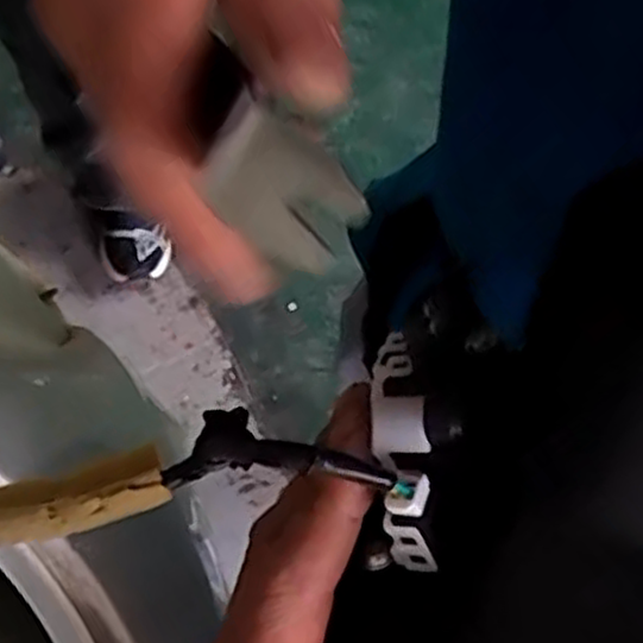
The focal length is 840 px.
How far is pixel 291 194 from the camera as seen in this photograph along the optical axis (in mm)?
150

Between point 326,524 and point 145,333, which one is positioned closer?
point 326,524

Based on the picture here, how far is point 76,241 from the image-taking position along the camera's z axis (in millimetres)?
1392

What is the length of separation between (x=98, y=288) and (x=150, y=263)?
0.322ft

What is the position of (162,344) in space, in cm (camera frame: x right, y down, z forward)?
(-24.9, 3.6, 130.5)

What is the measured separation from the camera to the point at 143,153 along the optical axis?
177 mm

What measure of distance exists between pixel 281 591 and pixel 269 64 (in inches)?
4.92

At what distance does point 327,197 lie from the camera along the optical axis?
0.484 ft

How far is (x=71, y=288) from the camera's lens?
134.0 centimetres

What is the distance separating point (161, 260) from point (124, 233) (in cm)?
8.0

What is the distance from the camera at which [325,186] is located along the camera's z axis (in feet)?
0.486

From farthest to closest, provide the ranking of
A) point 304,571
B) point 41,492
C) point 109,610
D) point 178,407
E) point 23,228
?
point 23,228 > point 178,407 > point 109,610 > point 41,492 > point 304,571

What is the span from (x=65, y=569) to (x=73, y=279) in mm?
1146

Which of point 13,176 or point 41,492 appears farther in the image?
point 13,176

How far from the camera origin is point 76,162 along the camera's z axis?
4.259 ft

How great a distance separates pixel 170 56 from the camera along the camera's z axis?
0.581 feet

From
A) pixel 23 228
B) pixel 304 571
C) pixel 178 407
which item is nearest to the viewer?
pixel 304 571

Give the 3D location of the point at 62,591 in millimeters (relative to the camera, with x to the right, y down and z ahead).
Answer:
(-80, 83, 254)

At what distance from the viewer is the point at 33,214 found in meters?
1.445

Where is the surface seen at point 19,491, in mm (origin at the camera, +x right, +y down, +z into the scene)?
(-86, 48, 234)

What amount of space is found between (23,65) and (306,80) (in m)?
0.970

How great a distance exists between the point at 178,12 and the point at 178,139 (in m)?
0.026

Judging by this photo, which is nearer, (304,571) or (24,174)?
(304,571)
